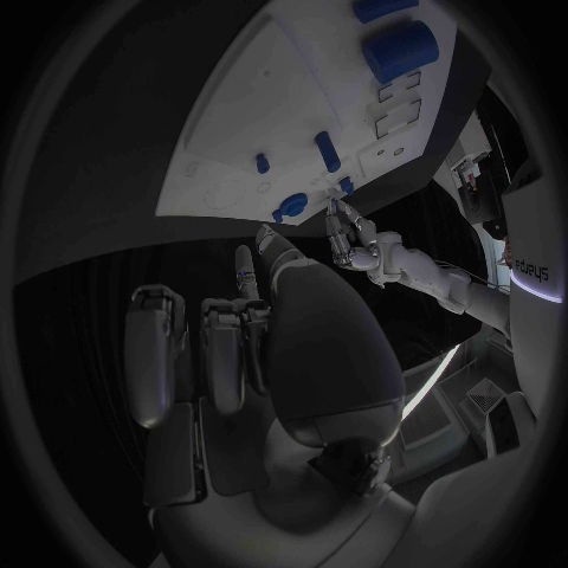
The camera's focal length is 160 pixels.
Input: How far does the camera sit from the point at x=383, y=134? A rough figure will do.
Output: Roughly 15cm.
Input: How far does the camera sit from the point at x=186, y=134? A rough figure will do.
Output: Roughly 10cm.
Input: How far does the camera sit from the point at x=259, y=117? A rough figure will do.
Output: Roughly 11cm.
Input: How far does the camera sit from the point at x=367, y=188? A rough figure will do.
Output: Roughly 38cm.
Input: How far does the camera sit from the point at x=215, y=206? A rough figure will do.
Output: Roughly 23cm.
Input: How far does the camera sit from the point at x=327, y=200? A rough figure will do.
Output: Roughly 37cm.
